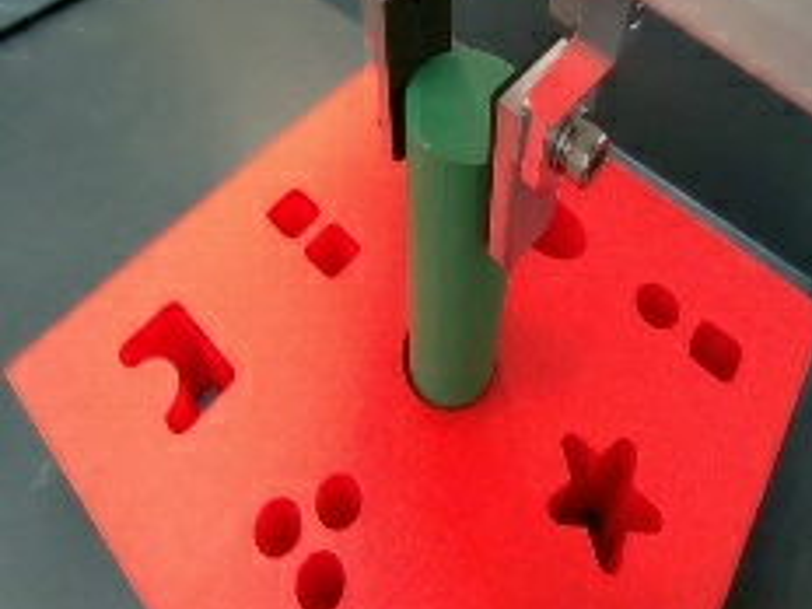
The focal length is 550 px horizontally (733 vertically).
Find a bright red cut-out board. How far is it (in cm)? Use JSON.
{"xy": [439, 561], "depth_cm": 17.1}
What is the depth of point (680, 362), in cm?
20.9
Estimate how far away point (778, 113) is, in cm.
27.2
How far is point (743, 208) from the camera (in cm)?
30.3
